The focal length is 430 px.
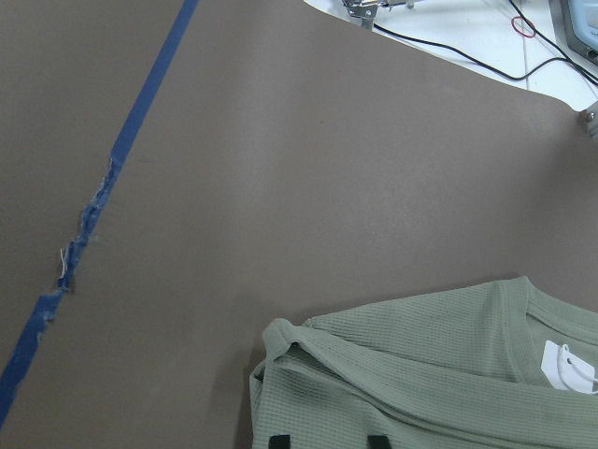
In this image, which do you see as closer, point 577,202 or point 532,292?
point 532,292

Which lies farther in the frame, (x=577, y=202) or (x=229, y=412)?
(x=577, y=202)

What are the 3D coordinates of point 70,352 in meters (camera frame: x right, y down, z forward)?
(-0.115, 0.063, 0.218)

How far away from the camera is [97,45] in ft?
0.972

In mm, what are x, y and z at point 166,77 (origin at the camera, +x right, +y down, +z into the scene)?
(-92, -104, 302)

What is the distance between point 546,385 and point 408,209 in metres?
0.147

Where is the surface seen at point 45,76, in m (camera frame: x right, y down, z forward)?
(-0.162, -0.096, 0.276)

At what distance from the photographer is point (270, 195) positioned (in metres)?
0.287

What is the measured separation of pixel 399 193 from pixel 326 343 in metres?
0.127

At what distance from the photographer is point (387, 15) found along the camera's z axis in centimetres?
56.1

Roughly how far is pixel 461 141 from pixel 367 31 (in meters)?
0.127

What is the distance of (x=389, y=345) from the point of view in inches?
10.59

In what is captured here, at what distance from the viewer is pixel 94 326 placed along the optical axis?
0.741 ft

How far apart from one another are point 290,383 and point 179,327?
6.8cm

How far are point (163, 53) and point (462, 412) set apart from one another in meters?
0.309

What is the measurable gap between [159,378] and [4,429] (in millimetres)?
70

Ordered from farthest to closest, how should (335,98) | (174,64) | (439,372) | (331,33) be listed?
(331,33)
(335,98)
(174,64)
(439,372)

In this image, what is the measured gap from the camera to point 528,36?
2.078ft

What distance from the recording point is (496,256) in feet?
1.044

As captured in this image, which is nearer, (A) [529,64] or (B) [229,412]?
(B) [229,412]

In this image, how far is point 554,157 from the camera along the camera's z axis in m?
0.381

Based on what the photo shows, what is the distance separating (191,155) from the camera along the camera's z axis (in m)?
0.282

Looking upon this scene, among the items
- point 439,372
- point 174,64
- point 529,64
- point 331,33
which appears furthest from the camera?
point 529,64
